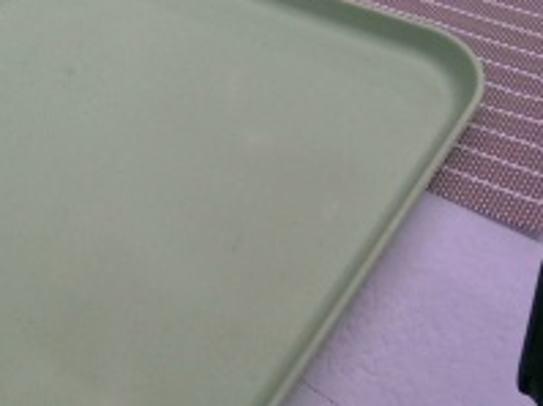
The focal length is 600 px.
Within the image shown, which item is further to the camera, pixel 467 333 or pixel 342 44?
pixel 342 44

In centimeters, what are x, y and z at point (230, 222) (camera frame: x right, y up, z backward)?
(-1.6, -0.7, -22.3)

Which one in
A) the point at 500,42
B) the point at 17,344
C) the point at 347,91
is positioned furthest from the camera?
the point at 500,42

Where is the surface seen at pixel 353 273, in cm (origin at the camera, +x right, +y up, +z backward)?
(2.7, -2.4, -20.8)

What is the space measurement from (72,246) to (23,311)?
31mm

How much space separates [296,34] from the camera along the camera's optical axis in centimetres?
28.3

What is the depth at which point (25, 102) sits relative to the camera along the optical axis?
0.263 metres

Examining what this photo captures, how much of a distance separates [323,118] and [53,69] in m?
0.130

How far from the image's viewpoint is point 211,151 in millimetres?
243

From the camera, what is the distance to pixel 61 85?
0.269m

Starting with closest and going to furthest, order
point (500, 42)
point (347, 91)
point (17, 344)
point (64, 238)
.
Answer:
point (17, 344), point (64, 238), point (347, 91), point (500, 42)

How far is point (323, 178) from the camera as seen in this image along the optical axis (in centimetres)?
23.4

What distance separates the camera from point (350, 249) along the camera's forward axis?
0.216m

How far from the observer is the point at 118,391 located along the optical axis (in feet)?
0.602

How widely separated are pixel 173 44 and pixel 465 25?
13.2 centimetres

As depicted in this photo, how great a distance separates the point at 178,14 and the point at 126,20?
2.6 centimetres

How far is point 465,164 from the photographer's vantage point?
241 millimetres

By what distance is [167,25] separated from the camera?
0.291 metres

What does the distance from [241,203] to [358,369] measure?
7.5 centimetres

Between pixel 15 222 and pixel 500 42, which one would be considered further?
pixel 500 42

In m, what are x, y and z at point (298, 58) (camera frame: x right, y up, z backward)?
(0.011, 0.064, -0.273)

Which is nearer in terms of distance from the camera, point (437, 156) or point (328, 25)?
point (437, 156)

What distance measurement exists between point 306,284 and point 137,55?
143 mm
